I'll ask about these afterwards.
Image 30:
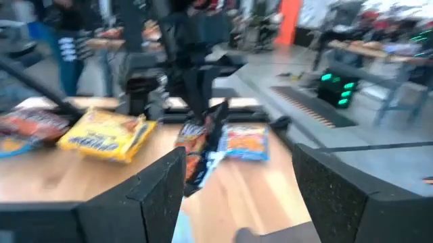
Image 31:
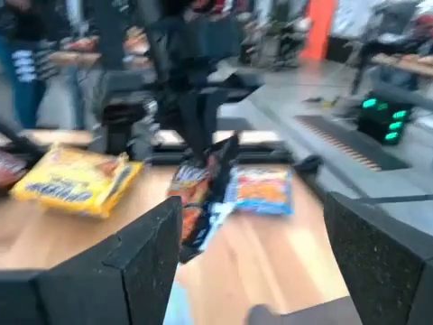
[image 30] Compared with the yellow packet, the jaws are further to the right in the image.
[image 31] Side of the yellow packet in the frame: left.
